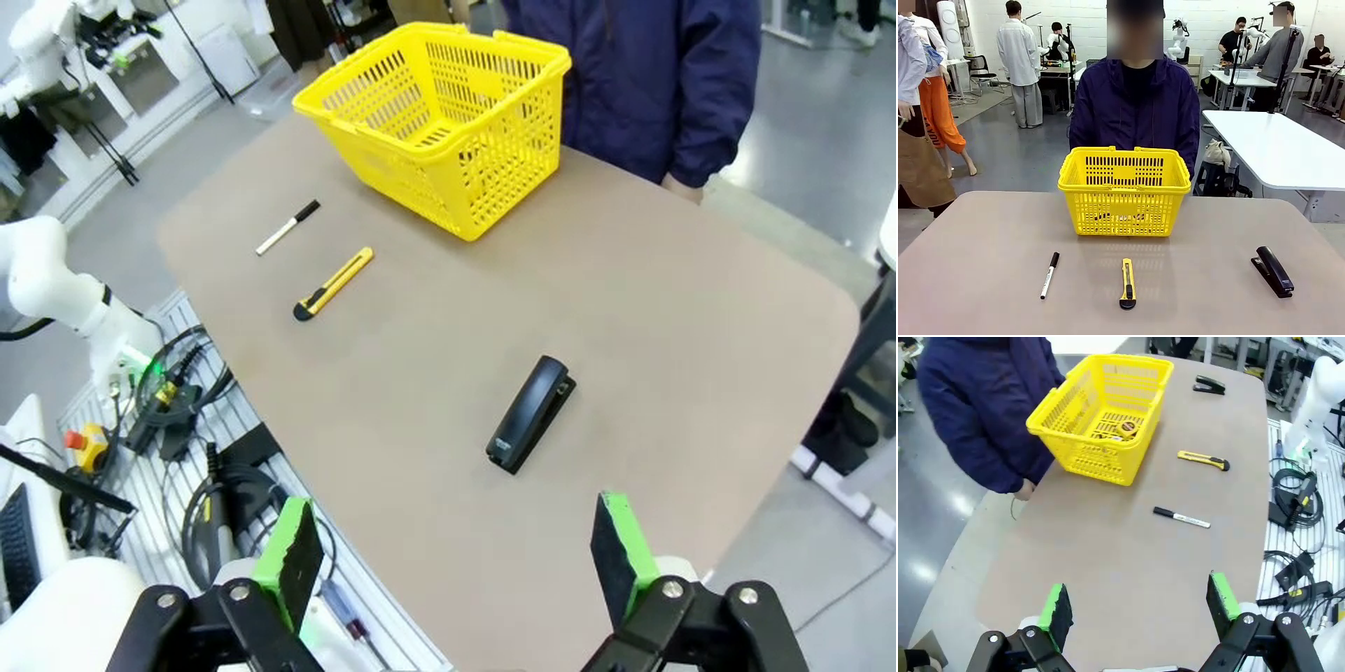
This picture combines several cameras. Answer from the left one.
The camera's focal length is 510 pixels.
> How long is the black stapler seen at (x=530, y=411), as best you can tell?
The longest visible dimension of the black stapler seen at (x=530, y=411) is 11.7 cm.
